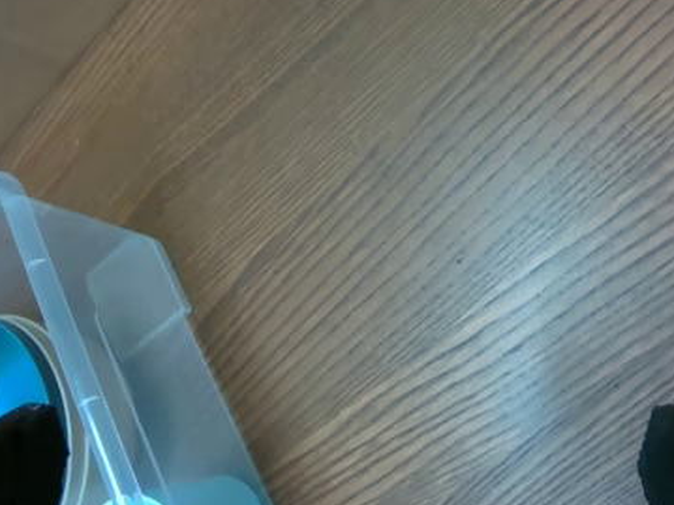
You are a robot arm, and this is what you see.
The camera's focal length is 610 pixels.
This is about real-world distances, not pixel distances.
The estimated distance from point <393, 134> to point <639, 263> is 16 centimetres.
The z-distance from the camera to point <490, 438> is 34 centimetres.
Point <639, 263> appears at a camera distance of 32 centimetres.
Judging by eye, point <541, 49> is 35 centimetres from the camera.
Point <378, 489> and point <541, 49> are 28 centimetres apart.
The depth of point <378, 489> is 37 centimetres.
